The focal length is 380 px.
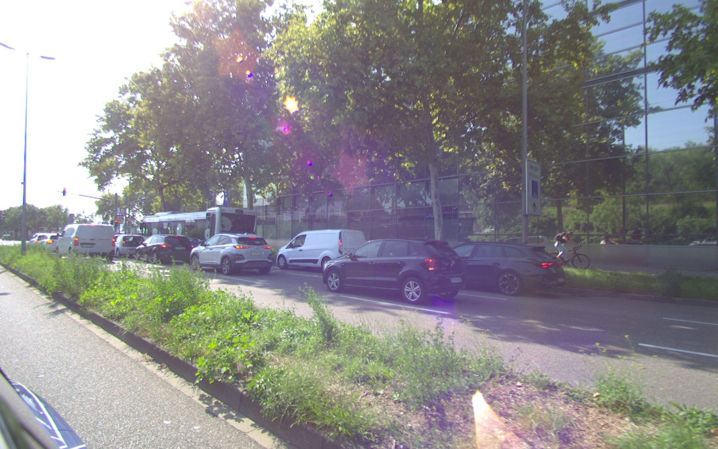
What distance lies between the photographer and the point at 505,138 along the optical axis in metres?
16.1

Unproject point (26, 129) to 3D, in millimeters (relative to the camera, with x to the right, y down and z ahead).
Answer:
(-16536, -4579, 18647)

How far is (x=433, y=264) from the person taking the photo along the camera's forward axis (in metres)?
7.93

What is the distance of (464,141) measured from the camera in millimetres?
15674

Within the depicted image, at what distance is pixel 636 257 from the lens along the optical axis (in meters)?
19.3

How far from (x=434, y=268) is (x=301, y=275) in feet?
26.7

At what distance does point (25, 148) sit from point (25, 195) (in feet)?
7.42

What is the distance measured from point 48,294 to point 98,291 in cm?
266

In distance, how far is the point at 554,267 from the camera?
10.0 meters

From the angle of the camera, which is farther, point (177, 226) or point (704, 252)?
point (177, 226)

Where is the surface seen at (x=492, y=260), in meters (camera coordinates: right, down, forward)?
(3.69, 0.98, 10.73)

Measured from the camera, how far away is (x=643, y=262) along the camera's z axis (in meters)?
19.2

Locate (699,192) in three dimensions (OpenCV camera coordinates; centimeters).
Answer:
(1554, -140, 1784)

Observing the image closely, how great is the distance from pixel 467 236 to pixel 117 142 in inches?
1384

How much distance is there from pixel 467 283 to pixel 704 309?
5.74m

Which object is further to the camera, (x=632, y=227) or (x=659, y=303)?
(x=632, y=227)

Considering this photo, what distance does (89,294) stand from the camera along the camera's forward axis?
24.0ft

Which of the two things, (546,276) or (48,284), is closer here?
(48,284)

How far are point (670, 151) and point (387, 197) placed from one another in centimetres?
2926

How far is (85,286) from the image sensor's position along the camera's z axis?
8.01 metres

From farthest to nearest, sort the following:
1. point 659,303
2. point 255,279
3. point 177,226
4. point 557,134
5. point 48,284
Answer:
point 177,226 > point 557,134 > point 255,279 > point 659,303 > point 48,284

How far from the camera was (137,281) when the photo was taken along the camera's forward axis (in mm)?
8456

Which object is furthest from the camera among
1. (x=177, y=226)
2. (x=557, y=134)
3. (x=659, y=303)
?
(x=177, y=226)
